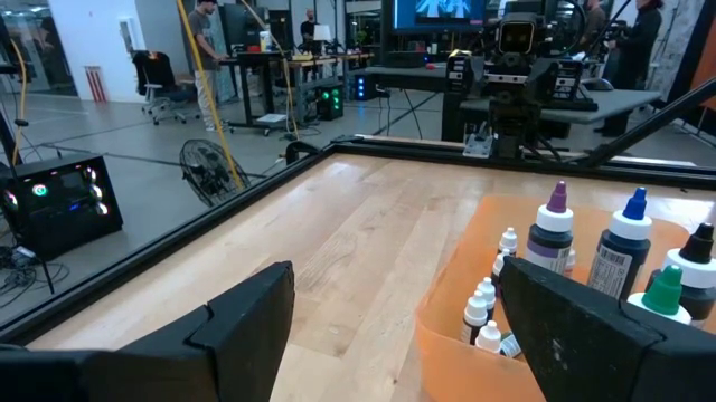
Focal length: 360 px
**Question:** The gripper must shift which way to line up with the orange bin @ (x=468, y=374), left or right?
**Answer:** Right

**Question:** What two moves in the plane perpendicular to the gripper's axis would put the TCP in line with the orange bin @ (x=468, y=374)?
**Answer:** 57 mm right, then 122 mm down

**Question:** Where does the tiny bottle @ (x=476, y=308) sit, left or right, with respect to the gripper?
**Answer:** Right

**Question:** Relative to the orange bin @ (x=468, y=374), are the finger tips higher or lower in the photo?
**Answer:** Higher

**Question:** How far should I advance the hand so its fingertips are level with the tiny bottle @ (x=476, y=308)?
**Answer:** About 142 mm

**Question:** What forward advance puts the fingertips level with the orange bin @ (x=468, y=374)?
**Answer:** About 80 mm

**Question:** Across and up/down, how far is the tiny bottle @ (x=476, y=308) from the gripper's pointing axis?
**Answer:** 79 mm right, then 118 mm down

